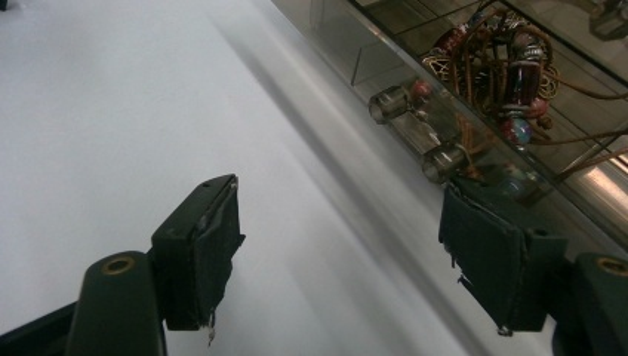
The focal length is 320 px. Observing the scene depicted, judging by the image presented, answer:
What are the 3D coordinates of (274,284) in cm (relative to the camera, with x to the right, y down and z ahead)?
(-1.5, 4.2, 12.8)

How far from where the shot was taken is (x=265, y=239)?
137 mm

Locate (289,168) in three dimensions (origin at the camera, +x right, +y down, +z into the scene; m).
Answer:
(-0.011, -0.004, 0.154)

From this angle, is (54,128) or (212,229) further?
(54,128)

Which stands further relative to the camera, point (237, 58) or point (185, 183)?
point (237, 58)

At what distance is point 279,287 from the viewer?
0.128m

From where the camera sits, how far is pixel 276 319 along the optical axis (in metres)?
0.122

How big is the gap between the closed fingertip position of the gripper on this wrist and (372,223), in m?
0.038

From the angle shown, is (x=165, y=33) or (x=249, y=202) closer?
(x=249, y=202)

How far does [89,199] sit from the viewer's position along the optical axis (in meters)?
0.141

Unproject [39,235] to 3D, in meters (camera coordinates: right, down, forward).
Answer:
(-0.114, 0.024, 0.133)

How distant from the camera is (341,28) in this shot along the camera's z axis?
179 mm

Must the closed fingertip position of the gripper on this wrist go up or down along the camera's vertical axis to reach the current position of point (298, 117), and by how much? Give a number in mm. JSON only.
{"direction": "up", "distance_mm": 38}

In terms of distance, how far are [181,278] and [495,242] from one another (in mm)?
69

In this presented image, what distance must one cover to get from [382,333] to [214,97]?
13.9cm

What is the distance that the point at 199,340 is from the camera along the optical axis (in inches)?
4.50

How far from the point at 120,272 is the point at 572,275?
90 millimetres

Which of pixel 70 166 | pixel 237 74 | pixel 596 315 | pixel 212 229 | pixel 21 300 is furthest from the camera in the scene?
pixel 237 74

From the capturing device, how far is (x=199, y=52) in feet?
0.617

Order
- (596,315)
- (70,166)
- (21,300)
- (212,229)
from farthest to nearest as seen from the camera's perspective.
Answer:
(70,166)
(21,300)
(212,229)
(596,315)

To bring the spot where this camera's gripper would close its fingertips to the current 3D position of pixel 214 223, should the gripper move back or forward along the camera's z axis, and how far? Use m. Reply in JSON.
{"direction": "back", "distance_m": 0.034}

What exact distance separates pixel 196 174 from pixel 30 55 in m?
0.129

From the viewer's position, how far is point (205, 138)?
15.9 cm

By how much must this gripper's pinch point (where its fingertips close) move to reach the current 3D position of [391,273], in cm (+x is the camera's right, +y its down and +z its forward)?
(2.3, 3.3, 2.0)

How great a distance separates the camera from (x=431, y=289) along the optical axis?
0.130 metres

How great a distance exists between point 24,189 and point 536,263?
0.191 m

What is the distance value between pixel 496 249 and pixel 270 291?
0.085 metres
